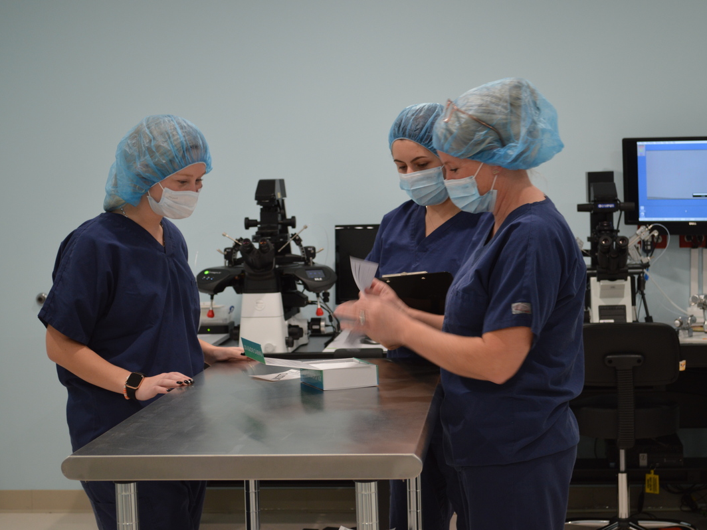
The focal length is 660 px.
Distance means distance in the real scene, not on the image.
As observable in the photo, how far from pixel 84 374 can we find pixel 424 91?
236 centimetres

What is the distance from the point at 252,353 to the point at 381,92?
210 centimetres

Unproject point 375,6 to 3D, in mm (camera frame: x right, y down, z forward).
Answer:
(110, -1320, 3348)

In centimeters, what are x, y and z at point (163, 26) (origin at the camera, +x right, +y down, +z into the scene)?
(-99, -124, 343)

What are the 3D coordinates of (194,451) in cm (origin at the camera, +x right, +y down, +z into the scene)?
(-26, 31, 108)

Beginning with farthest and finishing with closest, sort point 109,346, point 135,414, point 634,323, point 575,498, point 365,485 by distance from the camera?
point 575,498, point 634,323, point 109,346, point 135,414, point 365,485

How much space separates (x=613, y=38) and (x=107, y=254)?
8.98ft

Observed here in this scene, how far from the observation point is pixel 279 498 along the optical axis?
3.41 m

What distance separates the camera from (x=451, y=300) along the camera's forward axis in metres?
1.39

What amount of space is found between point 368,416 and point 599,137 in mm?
2541

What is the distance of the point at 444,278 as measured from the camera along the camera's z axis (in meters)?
1.66

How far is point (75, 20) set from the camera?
3443 millimetres

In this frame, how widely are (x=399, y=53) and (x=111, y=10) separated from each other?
1.52m

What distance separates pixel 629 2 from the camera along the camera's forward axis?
3227mm

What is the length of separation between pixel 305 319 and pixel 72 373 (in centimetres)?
149

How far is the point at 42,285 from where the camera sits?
3.54 m

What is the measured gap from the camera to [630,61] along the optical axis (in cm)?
325

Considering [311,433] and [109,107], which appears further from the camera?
[109,107]

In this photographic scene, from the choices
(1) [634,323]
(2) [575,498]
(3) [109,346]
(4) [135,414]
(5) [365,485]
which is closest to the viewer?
(5) [365,485]

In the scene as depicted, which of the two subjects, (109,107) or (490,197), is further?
(109,107)

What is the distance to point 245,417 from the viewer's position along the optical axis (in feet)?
4.23

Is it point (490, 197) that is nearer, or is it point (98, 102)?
point (490, 197)

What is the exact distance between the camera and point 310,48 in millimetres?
3398
